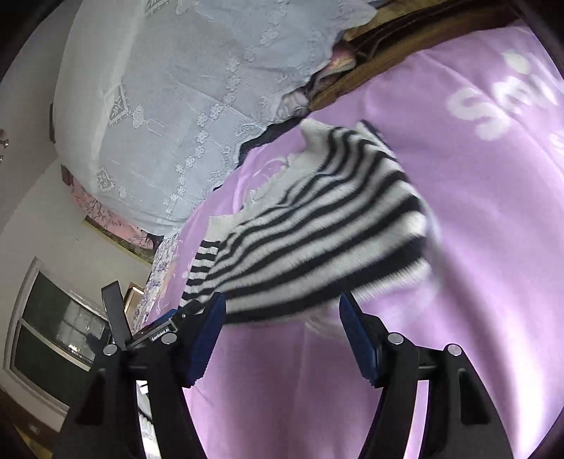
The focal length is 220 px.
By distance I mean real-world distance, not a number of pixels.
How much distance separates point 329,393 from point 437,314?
0.082 metres

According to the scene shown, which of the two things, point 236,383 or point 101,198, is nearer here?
point 236,383

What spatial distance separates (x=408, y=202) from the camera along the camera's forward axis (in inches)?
5.10

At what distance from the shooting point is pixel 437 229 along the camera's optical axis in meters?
0.116

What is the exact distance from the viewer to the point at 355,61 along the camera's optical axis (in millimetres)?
380

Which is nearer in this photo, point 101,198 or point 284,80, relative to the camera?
point 284,80

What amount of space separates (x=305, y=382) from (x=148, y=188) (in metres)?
0.981

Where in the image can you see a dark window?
[53, 328]

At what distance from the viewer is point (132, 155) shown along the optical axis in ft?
2.241

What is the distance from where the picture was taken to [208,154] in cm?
67.7

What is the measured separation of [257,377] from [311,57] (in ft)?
1.913

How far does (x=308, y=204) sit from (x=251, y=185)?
0.795 ft

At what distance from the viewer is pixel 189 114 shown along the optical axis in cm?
56.1

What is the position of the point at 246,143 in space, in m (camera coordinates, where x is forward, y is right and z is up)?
(0.634, -0.115, 0.289)

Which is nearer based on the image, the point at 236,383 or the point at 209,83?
the point at 236,383

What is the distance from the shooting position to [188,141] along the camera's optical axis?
640 mm

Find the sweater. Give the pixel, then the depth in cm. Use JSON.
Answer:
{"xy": [317, 230], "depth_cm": 20.0}

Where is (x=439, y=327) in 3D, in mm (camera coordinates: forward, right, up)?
(86, 86, -51)

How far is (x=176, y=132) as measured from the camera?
24.11 inches
